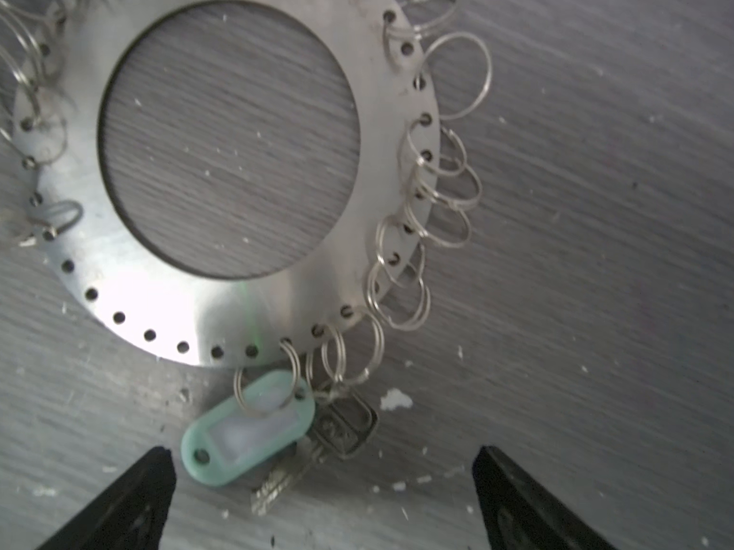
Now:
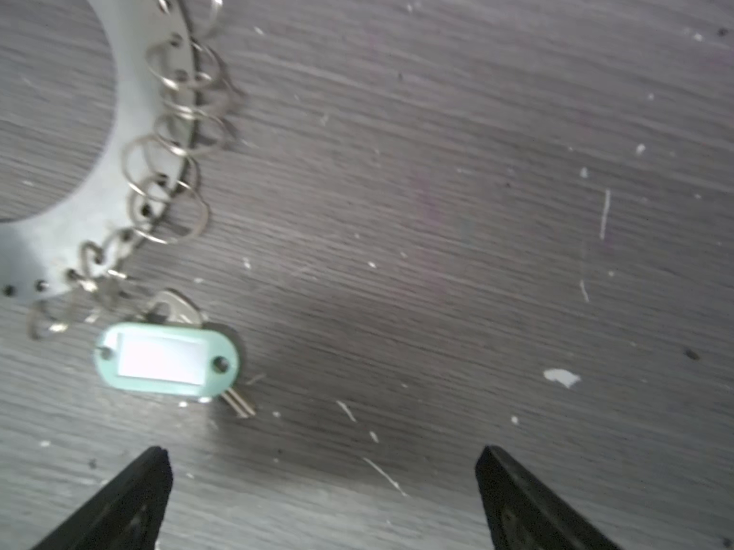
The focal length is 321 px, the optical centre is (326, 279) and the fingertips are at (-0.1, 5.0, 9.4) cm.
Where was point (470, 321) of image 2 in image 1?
[673, 438]
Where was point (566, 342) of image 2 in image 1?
out of view
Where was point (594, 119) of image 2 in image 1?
out of view
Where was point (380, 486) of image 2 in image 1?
out of view
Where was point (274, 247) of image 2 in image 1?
[490, 339]
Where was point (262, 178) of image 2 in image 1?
[487, 267]
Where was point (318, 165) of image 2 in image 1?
[544, 262]
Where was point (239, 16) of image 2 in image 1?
[487, 104]
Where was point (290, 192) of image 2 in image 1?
[512, 285]
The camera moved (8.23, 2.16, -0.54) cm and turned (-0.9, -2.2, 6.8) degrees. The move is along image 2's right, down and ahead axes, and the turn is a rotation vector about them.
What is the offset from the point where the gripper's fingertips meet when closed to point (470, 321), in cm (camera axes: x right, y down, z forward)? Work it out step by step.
Same point in image 1: (673, 438)
Lens distortion: small
Corrected for the turn = (673, 438) rotated by (0.9, 2.2, -6.8) degrees = (715, 394)
Parallax in x = 715 - 470 = 245 px
Pixels from centre = 715 - 326 = 389 px
Depth = (focal length * move right - pixels from centre * move ahead) / parallax = (321 * 8.23 - 389 * (-0.54)) / 245 = (2641.83 - (-210.06)) / 245 = 2851.89 / 245 = 11.6 cm
Right of the camera = (x - centre x) * depth / focal length = (470 - 326) * 11.6 / 321 = 5.2 cm
Down from the camera = (y - centre y) * depth / focal length = (321 - 279) * 11.6 / 321 = 1.5 cm
Offset = (right, down, depth) - fingertips = (5.2, 1.5, 11.6) - (-0.1, 5.0, 9.4) = (5.3, -3.5, 2.2) cm
Would the fingertips close on that exact spot? no
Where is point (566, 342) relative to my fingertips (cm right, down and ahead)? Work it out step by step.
Same point in image 1: out of view, so can't triangulate
Depth ≈ 11.7 cm
Right of the camera = (x - centre x) * depth / focal length = (566 - 326) * 11.7 / 321 = 8.7 cm
Down from the camera = (y - centre y) * depth / focal length = (342 - 279) * 11.7 / 321 = 2.3 cm
Offset = (right, down, depth) - fingertips = (8.7, 2.3, 11.7) - (-0.1, 5.0, 9.4) = (8.8, -2.7, 2.3) cm
Would the fingertips close on that exact spot? no
